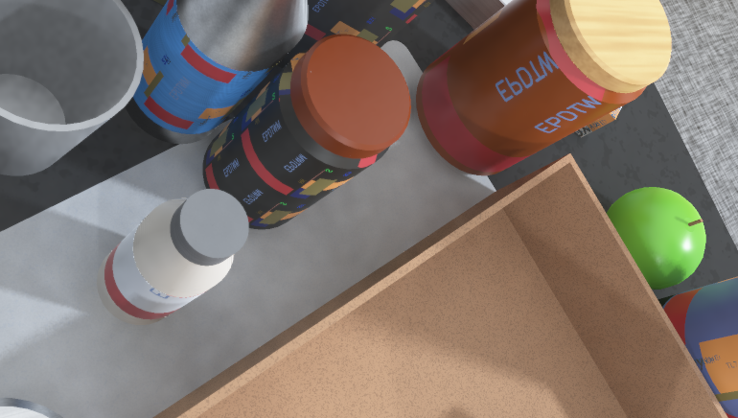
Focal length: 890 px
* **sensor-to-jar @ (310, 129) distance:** 40cm.
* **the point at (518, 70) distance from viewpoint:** 50cm.
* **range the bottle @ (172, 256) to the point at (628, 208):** 34cm.
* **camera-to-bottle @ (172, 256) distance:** 37cm.
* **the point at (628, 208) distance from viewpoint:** 60cm.
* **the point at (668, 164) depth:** 70cm.
